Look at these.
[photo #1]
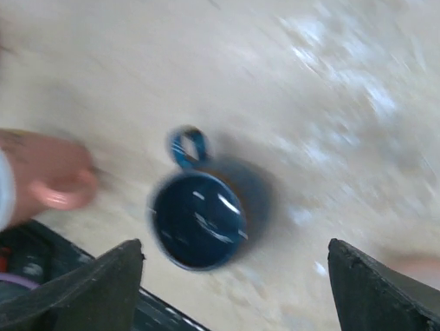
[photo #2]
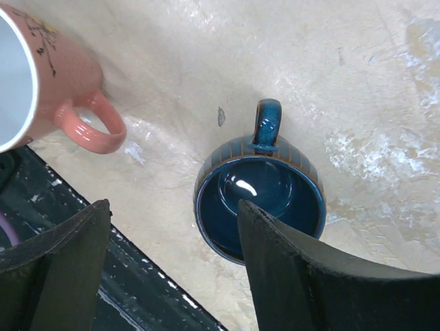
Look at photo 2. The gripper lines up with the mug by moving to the left.
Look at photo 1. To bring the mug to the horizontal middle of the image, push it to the right.
